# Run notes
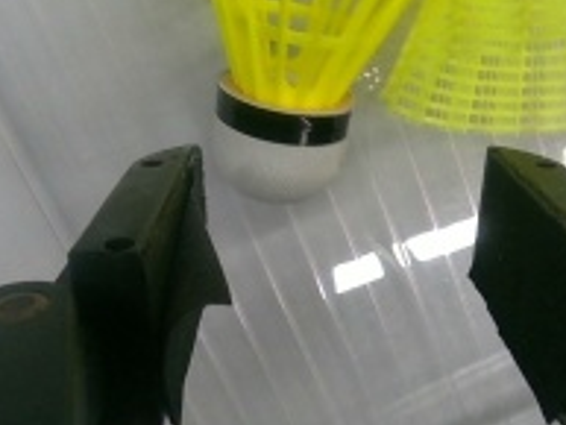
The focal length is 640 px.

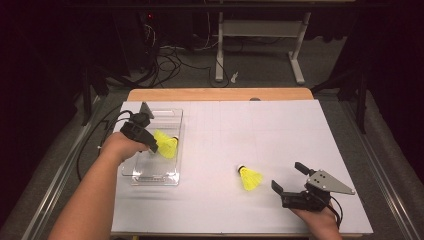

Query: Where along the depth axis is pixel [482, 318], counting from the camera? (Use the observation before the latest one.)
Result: ~16.3 centimeters
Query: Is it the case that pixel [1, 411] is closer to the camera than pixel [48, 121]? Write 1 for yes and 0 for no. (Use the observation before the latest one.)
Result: 1
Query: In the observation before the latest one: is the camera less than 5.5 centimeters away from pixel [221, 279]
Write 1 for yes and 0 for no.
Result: 0
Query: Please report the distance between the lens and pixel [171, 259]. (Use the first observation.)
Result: ~9.2 centimeters
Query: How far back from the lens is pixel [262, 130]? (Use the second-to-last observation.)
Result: ~11.7 centimeters
